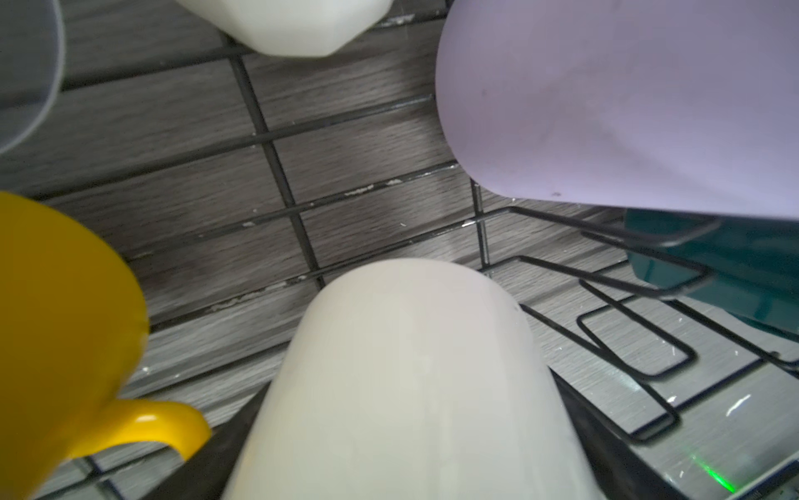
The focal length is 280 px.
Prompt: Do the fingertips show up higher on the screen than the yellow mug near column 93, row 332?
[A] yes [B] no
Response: [B]

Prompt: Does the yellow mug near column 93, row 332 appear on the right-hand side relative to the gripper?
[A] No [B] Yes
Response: [A]

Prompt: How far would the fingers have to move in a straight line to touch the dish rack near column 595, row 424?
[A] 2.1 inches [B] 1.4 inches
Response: [A]

